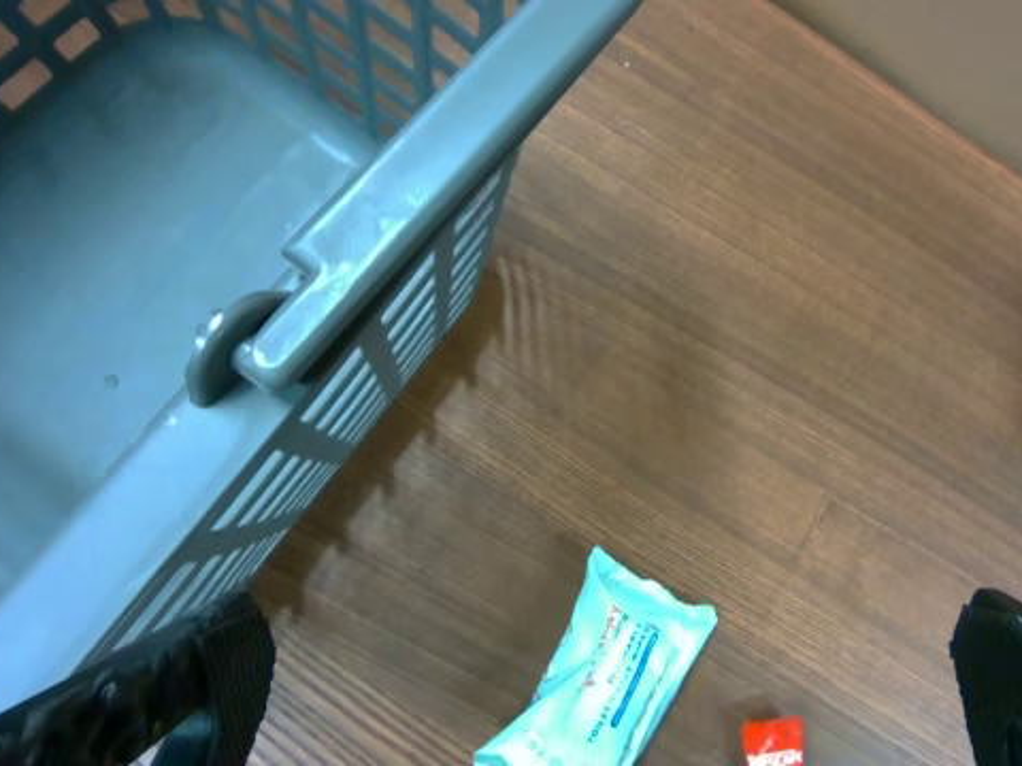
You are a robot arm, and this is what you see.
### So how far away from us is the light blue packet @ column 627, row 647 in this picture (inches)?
Around 14.0in.

